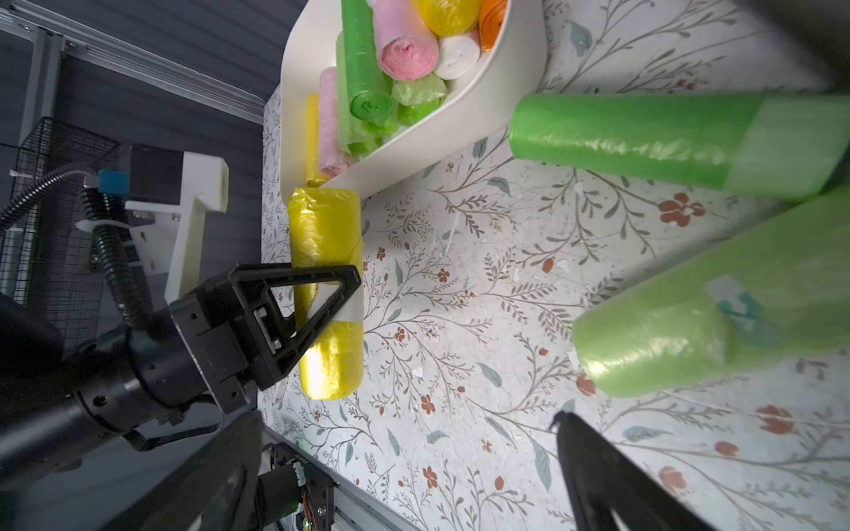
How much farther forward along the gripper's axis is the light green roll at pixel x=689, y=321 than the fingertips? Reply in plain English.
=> 0.046 meters or so.
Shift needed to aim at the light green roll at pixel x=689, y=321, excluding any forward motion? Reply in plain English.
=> Needs 0.123 meters to the right and 0.006 meters up to point at the light green roll at pixel x=689, y=321.
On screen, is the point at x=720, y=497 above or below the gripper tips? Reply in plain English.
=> The point at x=720, y=497 appears below the gripper tips in the photo.
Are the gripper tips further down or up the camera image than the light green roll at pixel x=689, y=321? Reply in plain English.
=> In the camera image, the gripper tips appear further down.
